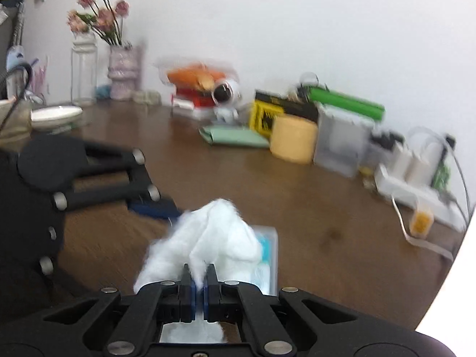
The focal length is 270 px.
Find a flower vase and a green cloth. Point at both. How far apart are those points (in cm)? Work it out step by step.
Flower vase: pixel (125, 59), depth ≈ 94.5 cm
Green cloth: pixel (215, 134), depth ≈ 56.5 cm
Gap across the image ≈ 54.0 cm
Depth gap = 94.5 - 56.5 = 38.0 cm
Total distance = √(gap across the image² + depth gap²) = √(54.0² + 38.0²) = 66.0 cm
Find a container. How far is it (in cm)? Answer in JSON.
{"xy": [343, 131], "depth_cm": 45.1}
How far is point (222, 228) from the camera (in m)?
0.153
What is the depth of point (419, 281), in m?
0.221
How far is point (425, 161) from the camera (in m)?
0.343
